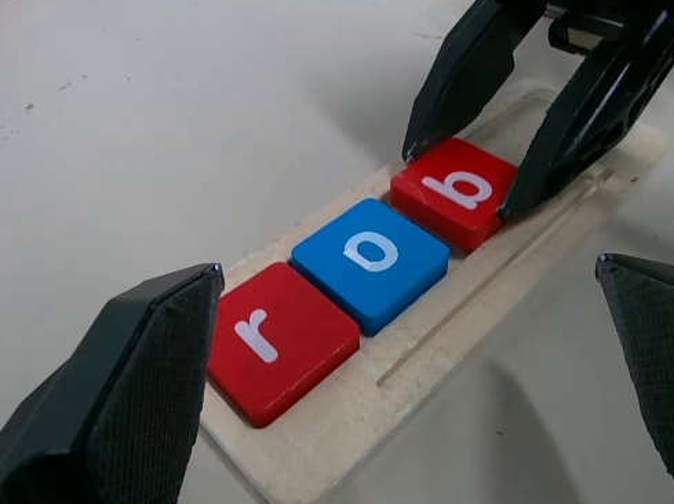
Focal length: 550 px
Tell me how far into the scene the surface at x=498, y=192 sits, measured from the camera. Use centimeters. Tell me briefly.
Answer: The distance between the lens and the surface at x=498, y=192 is 15.6 cm.
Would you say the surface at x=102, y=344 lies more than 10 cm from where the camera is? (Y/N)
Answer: N
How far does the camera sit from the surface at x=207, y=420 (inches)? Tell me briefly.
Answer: The z-distance from the camera to the surface at x=207, y=420 is 4.7 in.
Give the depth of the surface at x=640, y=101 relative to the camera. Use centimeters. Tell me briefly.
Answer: The camera sees the surface at x=640, y=101 at a depth of 14.7 cm.
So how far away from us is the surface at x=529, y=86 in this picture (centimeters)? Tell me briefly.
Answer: From the lens, the surface at x=529, y=86 is about 21.5 cm away.
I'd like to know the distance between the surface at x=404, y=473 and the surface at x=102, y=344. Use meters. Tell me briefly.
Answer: The distance of the surface at x=404, y=473 from the surface at x=102, y=344 is about 0.071 m.
